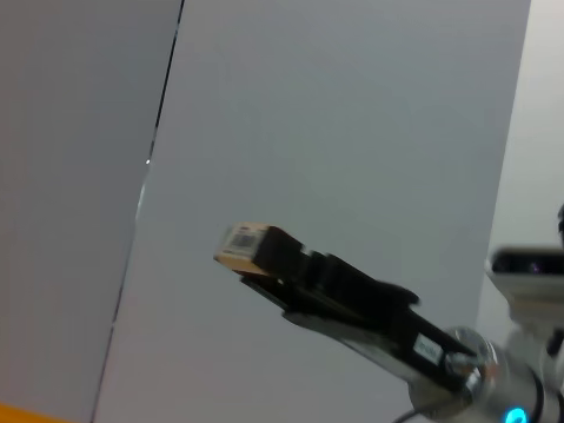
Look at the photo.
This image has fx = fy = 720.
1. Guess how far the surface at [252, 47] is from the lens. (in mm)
863 mm.
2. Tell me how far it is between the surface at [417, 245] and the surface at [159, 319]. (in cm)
30.5 cm.
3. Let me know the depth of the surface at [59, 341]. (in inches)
28.6 in.
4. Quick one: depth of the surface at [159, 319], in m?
0.825 m.
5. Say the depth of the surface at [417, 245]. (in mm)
796 mm.
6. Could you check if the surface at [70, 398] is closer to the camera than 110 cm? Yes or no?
Yes.
